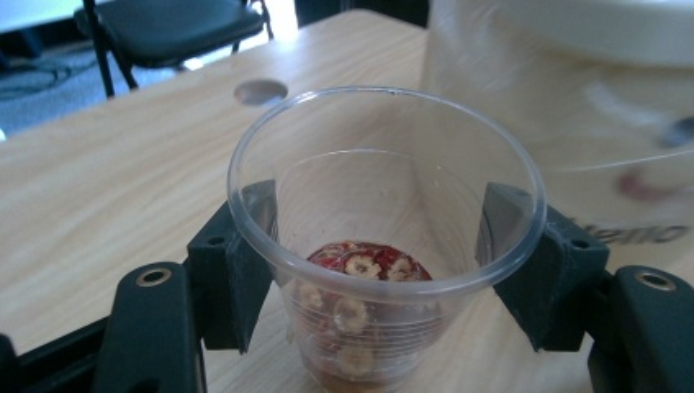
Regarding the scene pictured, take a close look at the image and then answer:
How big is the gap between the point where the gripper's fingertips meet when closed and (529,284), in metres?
0.05

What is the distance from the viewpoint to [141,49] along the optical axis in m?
0.76

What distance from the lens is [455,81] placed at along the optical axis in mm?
150

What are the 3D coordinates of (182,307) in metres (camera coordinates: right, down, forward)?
(-0.028, 0.019, 0.060)

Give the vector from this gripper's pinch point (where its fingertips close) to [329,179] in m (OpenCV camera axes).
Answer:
(-0.016, -0.014, 0.019)

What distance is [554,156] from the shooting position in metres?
0.13

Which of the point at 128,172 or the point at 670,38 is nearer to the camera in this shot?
the point at 670,38

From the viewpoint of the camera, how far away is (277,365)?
163 millimetres

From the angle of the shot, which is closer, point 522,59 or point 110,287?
point 522,59

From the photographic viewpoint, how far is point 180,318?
5.7 cm

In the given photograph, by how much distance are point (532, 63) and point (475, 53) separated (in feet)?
0.09

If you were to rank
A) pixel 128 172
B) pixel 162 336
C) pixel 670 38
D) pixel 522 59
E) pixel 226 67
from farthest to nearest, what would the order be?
pixel 226 67
pixel 128 172
pixel 522 59
pixel 670 38
pixel 162 336

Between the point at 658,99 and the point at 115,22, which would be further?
the point at 115,22

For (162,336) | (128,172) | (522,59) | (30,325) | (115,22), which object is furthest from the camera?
(115,22)

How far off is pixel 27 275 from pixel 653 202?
0.30 m

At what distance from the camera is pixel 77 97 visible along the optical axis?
1370mm

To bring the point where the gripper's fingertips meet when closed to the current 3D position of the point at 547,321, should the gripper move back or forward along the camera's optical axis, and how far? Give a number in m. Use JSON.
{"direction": "back", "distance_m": 0.037}

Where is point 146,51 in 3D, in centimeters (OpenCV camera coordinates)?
(-43.2, -31.3, 76.0)

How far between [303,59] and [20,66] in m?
1.78

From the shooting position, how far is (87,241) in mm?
206

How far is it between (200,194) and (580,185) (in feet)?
0.70

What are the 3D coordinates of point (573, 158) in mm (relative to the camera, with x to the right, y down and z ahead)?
(81, -14, 127)

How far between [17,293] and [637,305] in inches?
9.95

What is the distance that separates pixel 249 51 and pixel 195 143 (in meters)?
0.17

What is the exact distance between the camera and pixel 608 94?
0.353ft

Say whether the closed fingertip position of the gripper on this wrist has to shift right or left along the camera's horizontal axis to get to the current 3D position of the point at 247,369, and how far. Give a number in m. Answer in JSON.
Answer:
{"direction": "left", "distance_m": 0.055}

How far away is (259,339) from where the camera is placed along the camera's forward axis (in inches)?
6.72
